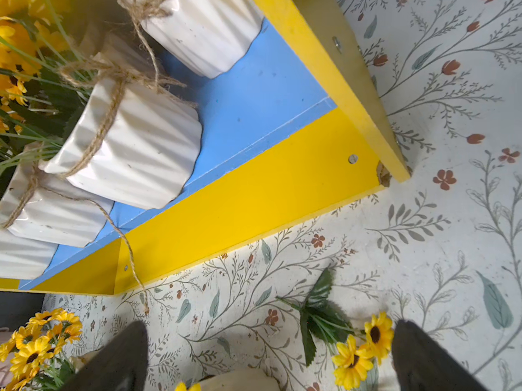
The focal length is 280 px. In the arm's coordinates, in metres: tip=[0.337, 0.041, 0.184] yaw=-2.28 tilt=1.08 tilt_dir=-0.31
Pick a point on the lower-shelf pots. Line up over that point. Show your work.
Lower-shelf pots: pixel (143, 149)
Going straight down, the gripper lands at: (409, 337)
Error right in the picture ≈ -0.102 m
Error up in the picture ≈ 0.104 m
Picture right, in the arm's axes = (cos(yaw), sin(yaw)) = (cos(-2.28), sin(-2.28)) = (-0.651, -0.759)
Picture up, in the arm's axes = (-sin(yaw), cos(yaw)) = (0.759, -0.651)
Move = error right × picture right + error up × picture up = -0.102 × (-0.651, -0.759) + 0.104 × (0.759, -0.651) = (0.145, 0.010) m
New position = tip + move = (0.337, 0.041) + (0.145, 0.010) = (0.482, 0.051) m
Length of the move = √(0.145² + 0.010²) = 0.145 m
Lined up already (within 0.02 m)? 0.145 ≥ 0.02, so no
